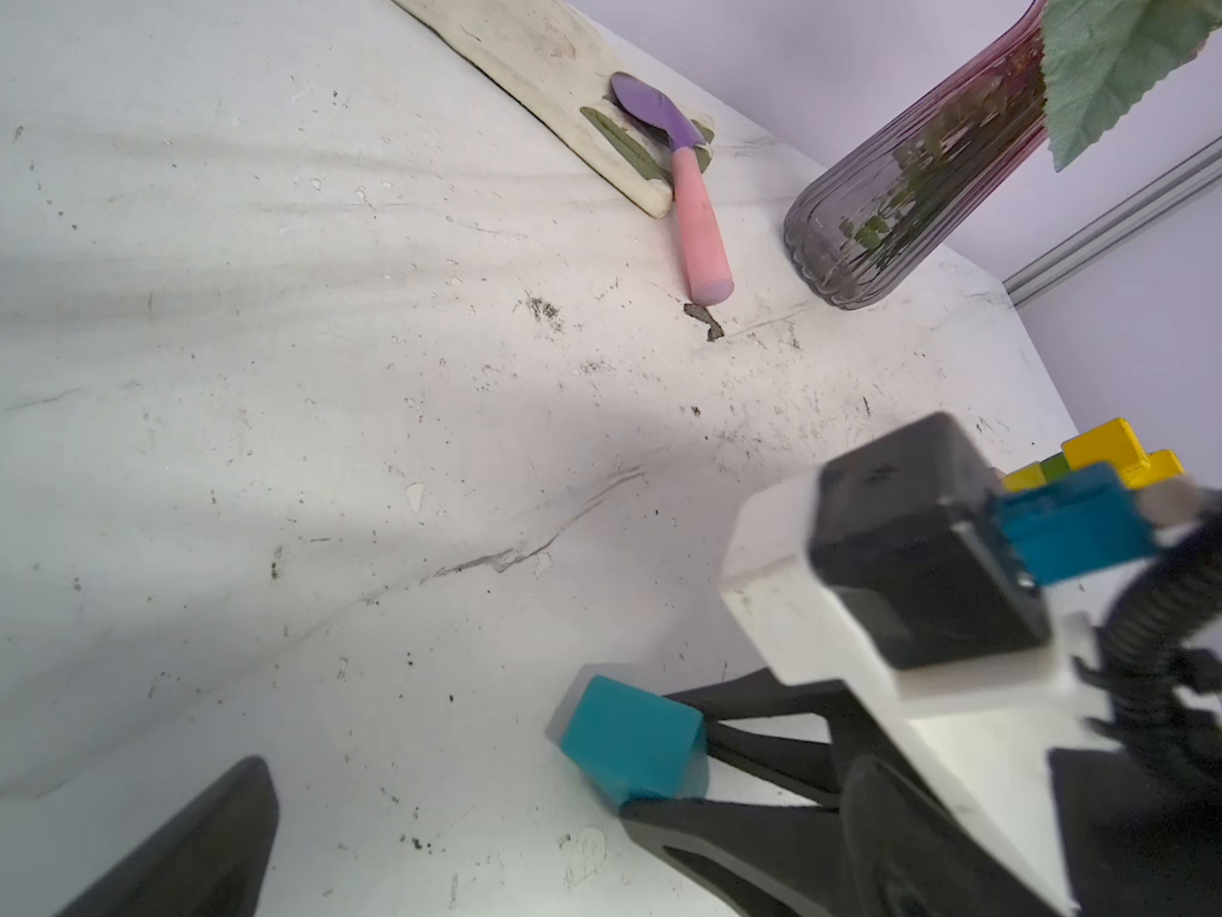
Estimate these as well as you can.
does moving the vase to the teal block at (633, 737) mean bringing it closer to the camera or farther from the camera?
closer
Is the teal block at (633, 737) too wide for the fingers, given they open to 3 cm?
yes
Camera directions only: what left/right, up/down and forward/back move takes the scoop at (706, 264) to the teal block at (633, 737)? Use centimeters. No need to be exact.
left 6 cm / down 20 cm / back 16 cm
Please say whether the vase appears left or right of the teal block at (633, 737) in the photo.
right
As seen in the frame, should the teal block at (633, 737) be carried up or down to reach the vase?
up
